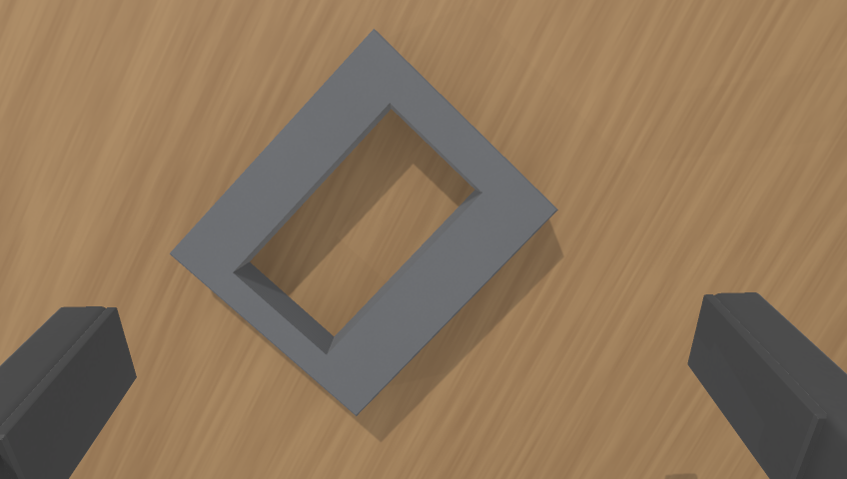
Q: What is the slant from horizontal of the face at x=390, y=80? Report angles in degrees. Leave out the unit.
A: 0
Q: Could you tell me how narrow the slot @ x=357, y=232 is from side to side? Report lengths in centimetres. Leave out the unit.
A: 3.7
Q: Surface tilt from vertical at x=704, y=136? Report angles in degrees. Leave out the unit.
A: 90
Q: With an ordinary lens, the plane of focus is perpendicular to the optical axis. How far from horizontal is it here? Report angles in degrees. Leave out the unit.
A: 8
